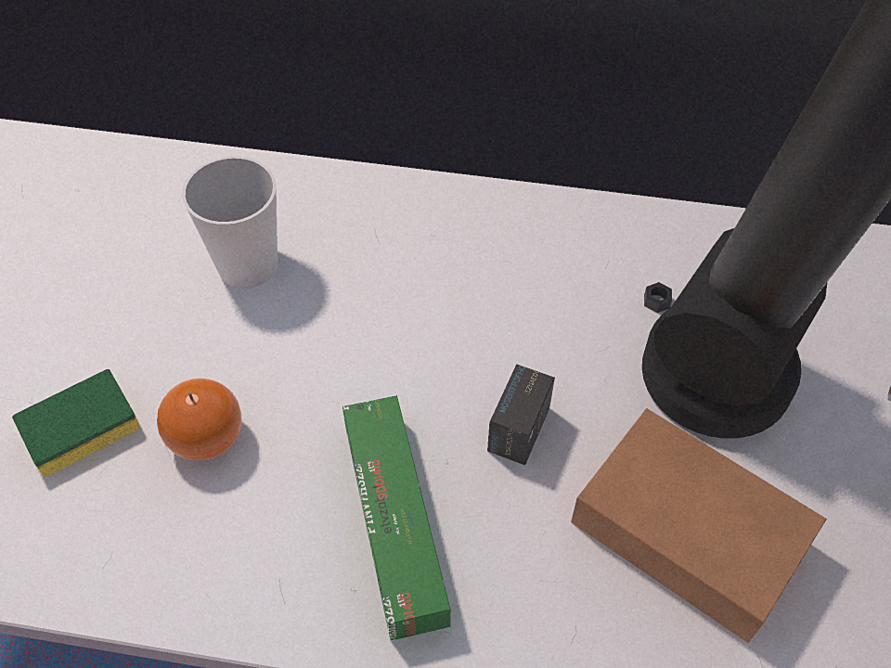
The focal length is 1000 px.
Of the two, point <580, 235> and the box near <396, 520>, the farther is point <580, 235>.
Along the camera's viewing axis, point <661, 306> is 100 cm out.
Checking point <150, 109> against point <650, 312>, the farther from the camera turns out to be point <150, 109>.
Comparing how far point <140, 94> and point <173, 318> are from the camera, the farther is point <140, 94>.
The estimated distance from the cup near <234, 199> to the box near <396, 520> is 38 cm.
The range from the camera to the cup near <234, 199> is 101 cm.
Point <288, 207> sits 109 cm from the camera.
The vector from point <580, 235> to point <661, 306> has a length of 13 cm.
